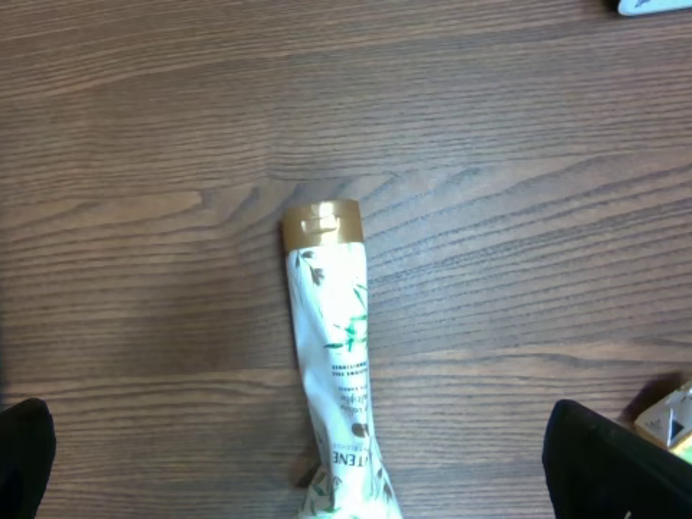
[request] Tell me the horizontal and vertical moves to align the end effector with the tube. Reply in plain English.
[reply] The end effector points straight at the tube after shifting 1.3 inches to the right and 5.9 inches down.
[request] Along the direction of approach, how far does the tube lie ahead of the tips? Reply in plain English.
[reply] The tube lies ahead of the gripper tips, along the gripper axis, by 4.0 inches.
